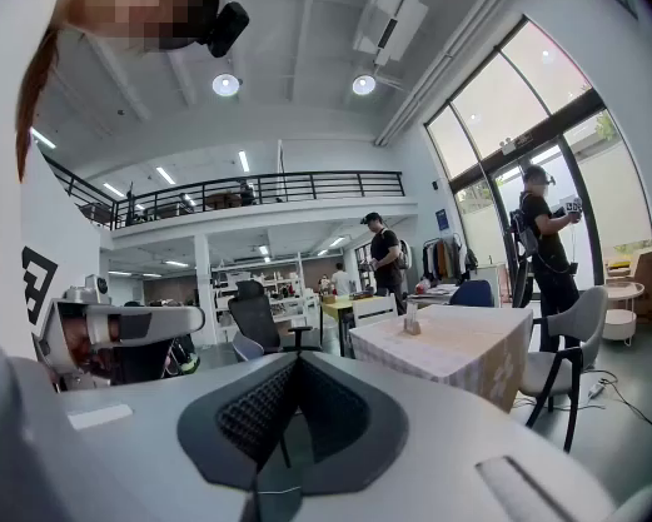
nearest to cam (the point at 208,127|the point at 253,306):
The point at 253,306
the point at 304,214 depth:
4.07 metres
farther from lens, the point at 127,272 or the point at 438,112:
The point at 127,272
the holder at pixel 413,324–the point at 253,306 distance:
1.33 metres
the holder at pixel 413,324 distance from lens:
0.85 metres
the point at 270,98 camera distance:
4.24 metres
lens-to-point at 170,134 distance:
3.69 metres
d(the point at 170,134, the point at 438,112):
7.14 metres
